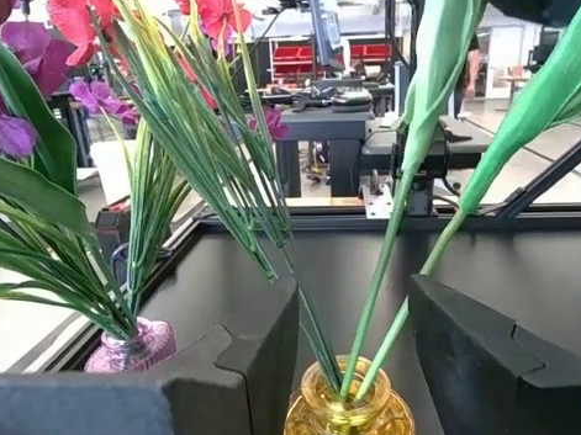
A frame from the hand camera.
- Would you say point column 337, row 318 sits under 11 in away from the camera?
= No
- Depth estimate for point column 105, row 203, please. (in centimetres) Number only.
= 340.6
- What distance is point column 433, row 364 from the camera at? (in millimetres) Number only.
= 85
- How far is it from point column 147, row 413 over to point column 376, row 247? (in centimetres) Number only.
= 56.9
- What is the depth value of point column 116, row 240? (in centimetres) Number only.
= 220.6
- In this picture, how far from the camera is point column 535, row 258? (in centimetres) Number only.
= 52.0
